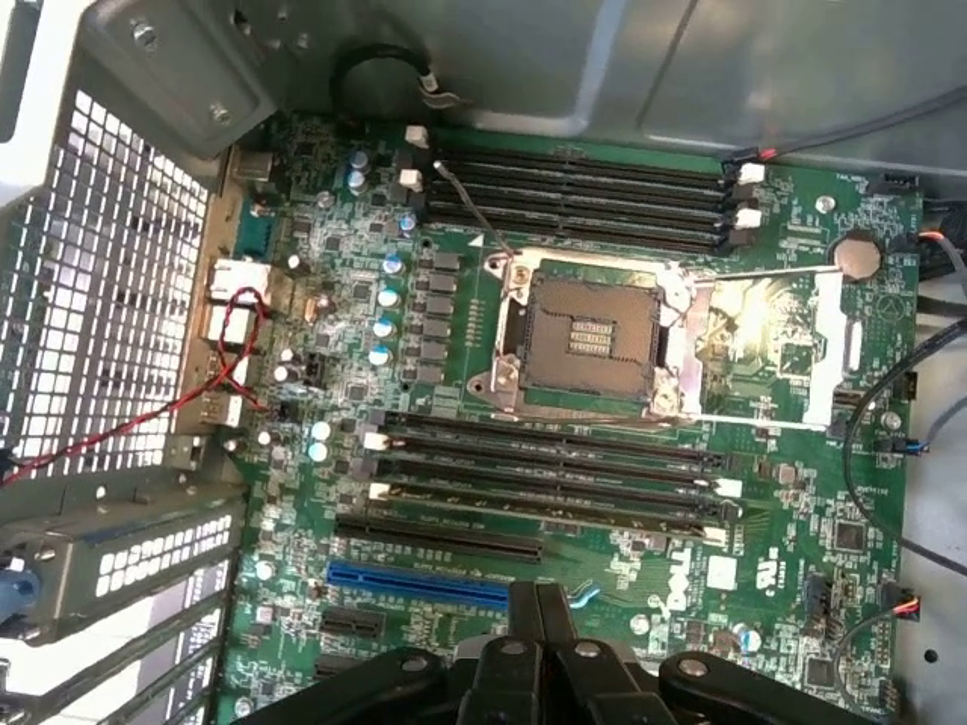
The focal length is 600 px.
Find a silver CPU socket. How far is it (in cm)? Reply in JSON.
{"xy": [594, 334], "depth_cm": 26.6}
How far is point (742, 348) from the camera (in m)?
0.265
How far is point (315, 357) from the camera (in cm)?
26.2
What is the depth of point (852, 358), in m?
0.206
